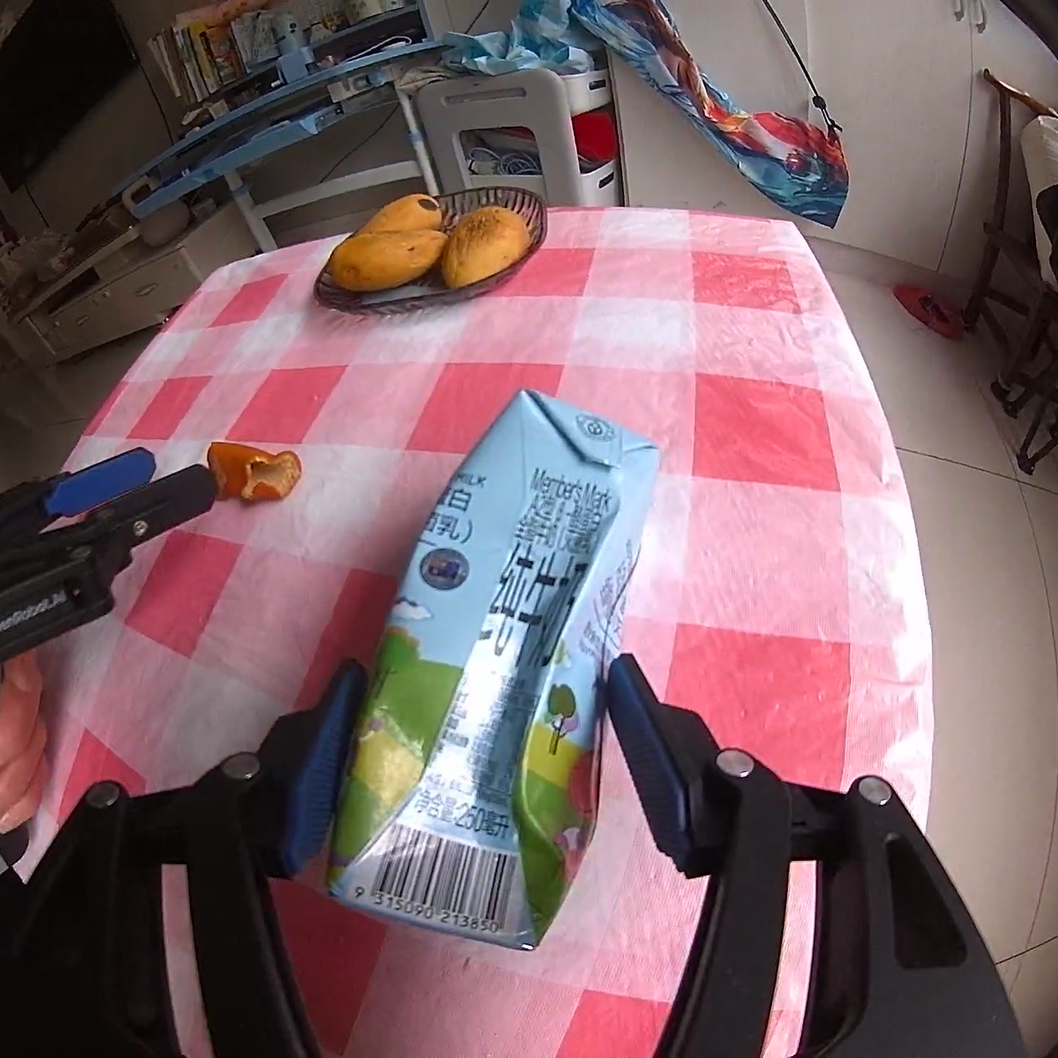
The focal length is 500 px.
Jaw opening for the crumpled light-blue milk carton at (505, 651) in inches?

1.8 inches.

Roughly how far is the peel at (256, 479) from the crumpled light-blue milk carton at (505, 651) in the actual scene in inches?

6.0 inches.

